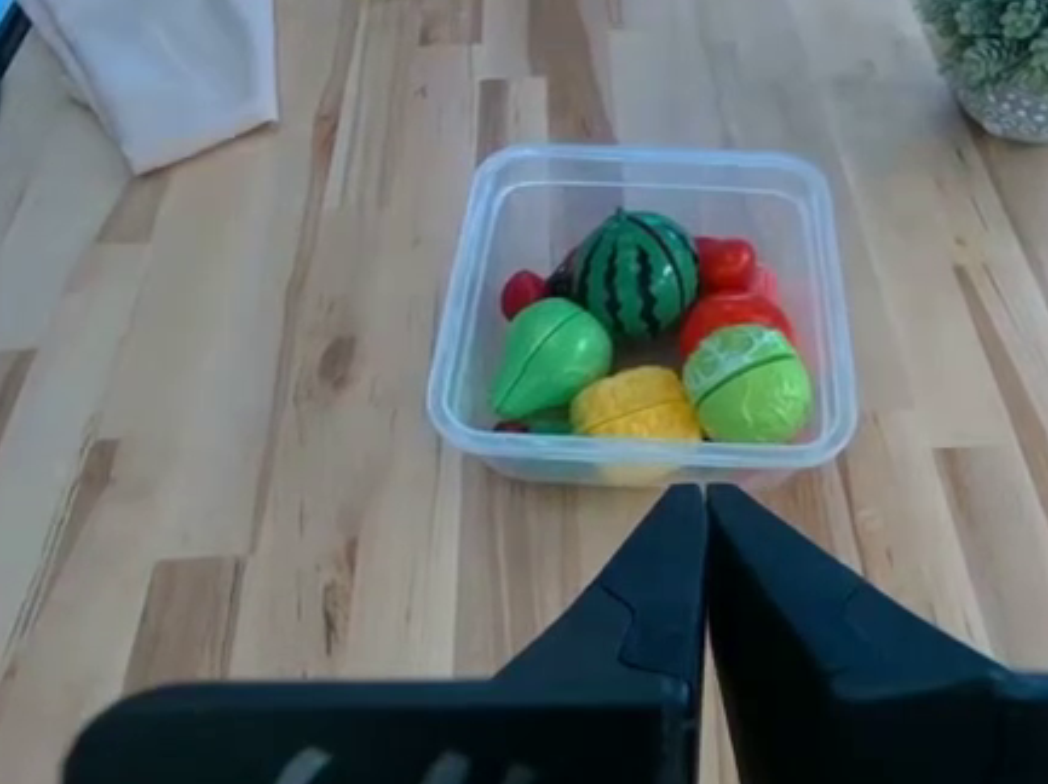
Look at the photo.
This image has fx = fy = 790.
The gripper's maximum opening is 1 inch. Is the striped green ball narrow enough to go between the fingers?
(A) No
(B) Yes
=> A
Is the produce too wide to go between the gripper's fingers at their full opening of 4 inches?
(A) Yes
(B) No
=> B
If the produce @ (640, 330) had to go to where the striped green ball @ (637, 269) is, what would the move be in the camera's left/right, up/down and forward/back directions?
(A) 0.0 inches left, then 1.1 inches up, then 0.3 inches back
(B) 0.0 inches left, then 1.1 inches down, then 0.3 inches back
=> A
